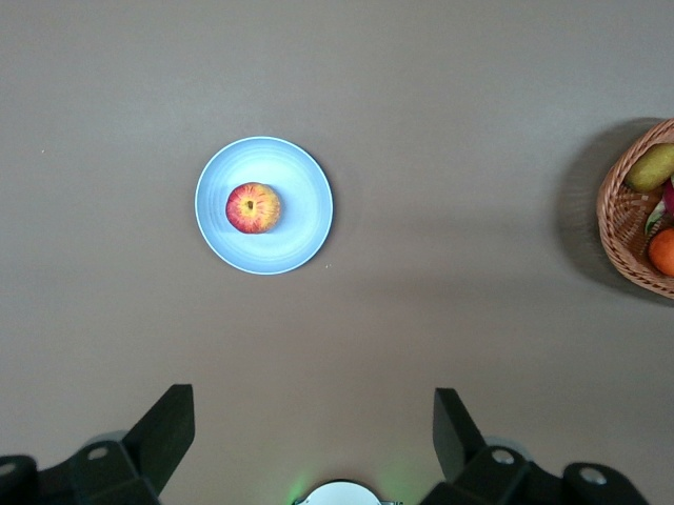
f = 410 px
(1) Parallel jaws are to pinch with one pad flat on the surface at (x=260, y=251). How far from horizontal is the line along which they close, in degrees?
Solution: Approx. 77°.
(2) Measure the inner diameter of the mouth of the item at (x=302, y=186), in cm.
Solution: Approx. 18.6 centimetres.
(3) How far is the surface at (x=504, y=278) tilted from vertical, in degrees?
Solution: Approx. 90°.
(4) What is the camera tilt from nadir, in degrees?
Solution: Approx. 12°.
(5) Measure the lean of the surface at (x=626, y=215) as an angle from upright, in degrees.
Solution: Approx. 86°.
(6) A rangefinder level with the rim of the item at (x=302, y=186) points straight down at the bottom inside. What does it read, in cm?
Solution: Approx. 1.6 centimetres.
